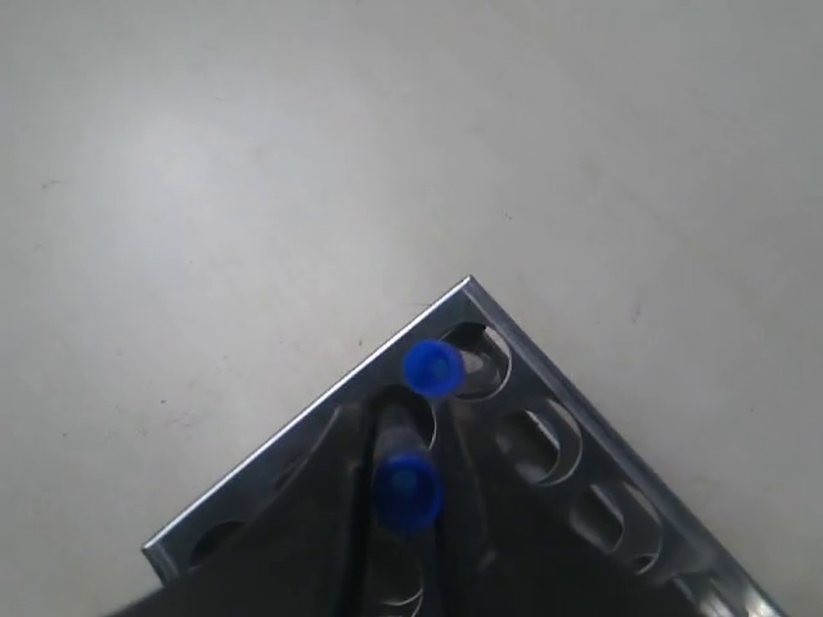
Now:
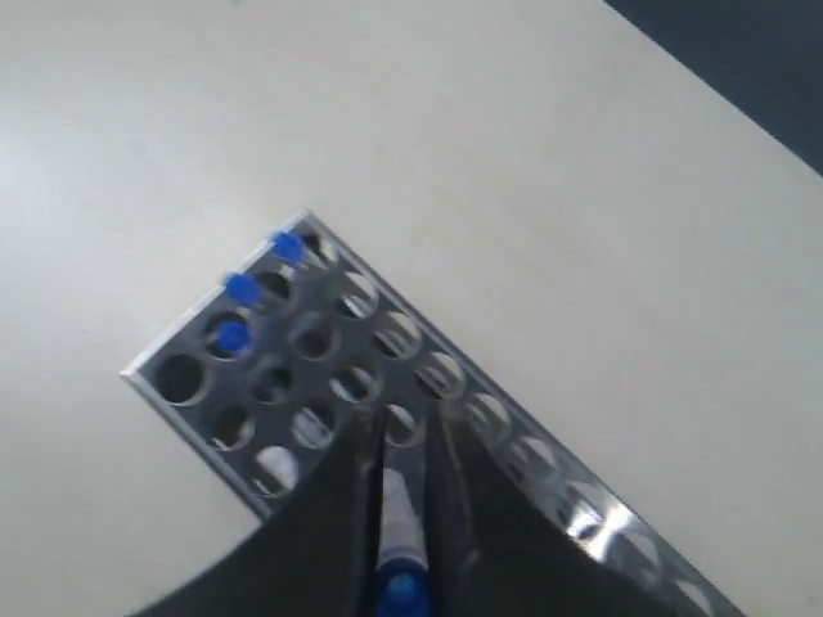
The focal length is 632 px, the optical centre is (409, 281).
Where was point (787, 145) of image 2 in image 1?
out of view
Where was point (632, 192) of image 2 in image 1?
out of view
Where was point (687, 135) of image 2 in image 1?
out of view
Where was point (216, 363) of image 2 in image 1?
hidden
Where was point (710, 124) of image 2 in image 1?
out of view
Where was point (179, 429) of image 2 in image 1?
out of view
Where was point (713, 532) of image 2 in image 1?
out of view
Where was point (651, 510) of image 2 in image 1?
out of view
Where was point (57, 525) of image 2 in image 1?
out of view
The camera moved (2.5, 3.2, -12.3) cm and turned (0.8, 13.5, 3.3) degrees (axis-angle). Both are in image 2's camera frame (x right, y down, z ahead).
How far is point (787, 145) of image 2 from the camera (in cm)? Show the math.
Match in image 1: out of view, so can't triangulate
Depth ~ 46.2 cm
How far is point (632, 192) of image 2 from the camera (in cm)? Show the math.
Match in image 1: out of view, so can't triangulate
Depth ~ 41.5 cm
